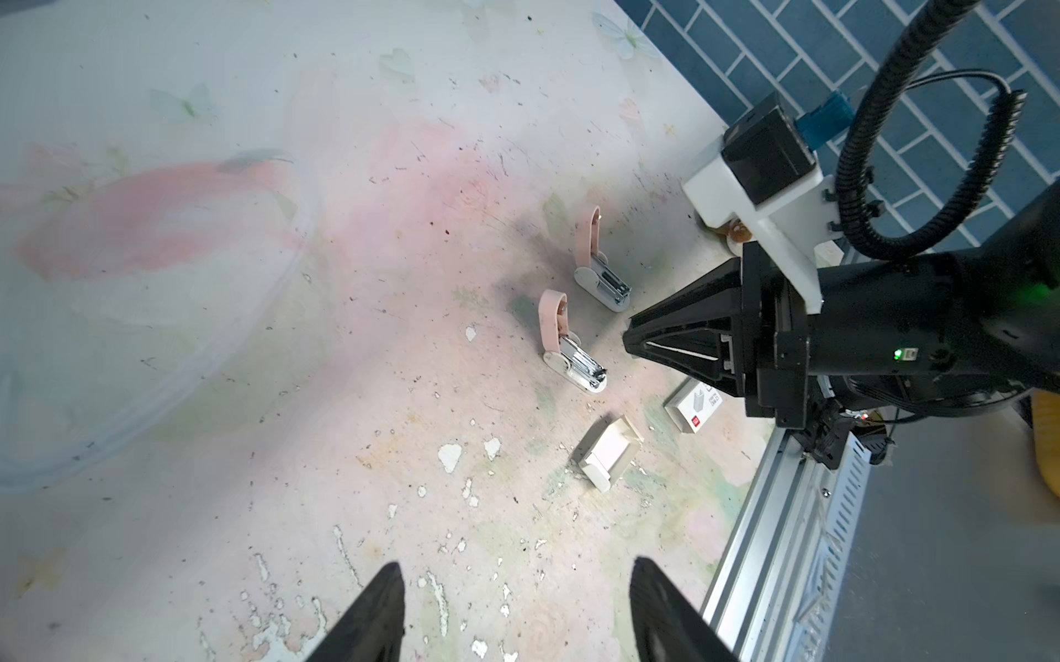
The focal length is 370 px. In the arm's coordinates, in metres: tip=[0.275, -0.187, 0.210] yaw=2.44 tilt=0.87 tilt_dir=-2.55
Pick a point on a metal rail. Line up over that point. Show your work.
Metal rail: at (804, 544)
Spot straight below the gripper: (425, 534)
Error right in the image ≈ 0.386 m
Error up in the image ≈ -0.018 m
Image right, in the arm's axes = (cos(yaw), sin(yaw)) = (cos(2.44), sin(2.44)) = (-0.764, 0.645)
Image up, in the arm's axes = (-sin(yaw), cos(yaw)) = (-0.645, -0.764)
Move = error right × image right + error up × image up = 0.386 × (-0.764, 0.645) + (-0.018) × (-0.645, -0.764) = (-0.283, 0.263) m
Goal = tip + move = (0.275, -0.187) + (-0.283, 0.263) = (-0.008, 0.076) m
Length of the move = √((-0.283)² + 0.263²) = 0.386 m
Already lined up (within 0.02 m)? 0.386 ≥ 0.02, so no
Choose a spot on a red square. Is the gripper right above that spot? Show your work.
Red square: at (696, 423)
Spot straight below the gripper: (425, 534)
Error right in the image ≈ 0.251 m
Error up in the image ≈ 0.088 m
Image right, in the arm's axes = (cos(yaw), sin(yaw)) = (cos(2.44), sin(2.44)) = (-0.764, 0.645)
Image up, in the arm's axes = (-sin(yaw), cos(yaw)) = (-0.645, -0.764)
Move = error right × image right + error up × image up = 0.251 × (-0.764, 0.645) + 0.088 × (-0.645, -0.764) = (-0.249, 0.095) m
Goal = tip + move = (0.275, -0.187) + (-0.249, 0.095) = (0.026, -0.092) m
Length of the move = √((-0.249)² + 0.095²) = 0.267 m
Lined up (within 0.02 m)? 0.267 ≥ 0.02, so no
